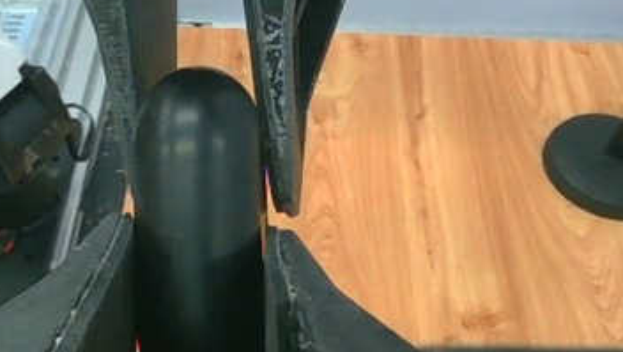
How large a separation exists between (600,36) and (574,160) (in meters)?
0.264

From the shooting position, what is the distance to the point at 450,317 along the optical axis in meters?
0.586

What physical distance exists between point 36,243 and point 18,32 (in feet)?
0.881

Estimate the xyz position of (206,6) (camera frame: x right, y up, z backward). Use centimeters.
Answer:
(-11.5, 18.4, -80.9)

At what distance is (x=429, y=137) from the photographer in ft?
2.298

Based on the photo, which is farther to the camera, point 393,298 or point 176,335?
point 393,298

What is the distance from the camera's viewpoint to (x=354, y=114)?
2.333 ft

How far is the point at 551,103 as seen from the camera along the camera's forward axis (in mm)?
737

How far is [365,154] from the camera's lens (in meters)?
0.681

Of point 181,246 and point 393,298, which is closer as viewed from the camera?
point 181,246

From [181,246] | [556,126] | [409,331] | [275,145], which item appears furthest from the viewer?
[556,126]

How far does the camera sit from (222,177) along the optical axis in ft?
0.442

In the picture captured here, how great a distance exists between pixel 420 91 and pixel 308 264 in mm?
634

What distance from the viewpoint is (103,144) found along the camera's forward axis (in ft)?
2.217

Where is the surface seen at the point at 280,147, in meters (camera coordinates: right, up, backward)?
(-0.007, 0.006, -0.157)

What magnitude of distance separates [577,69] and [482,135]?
0.140 m

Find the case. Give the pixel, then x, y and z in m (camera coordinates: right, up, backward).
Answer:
[199,236], at (-0.020, -0.010, -0.132)

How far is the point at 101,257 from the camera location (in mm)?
120
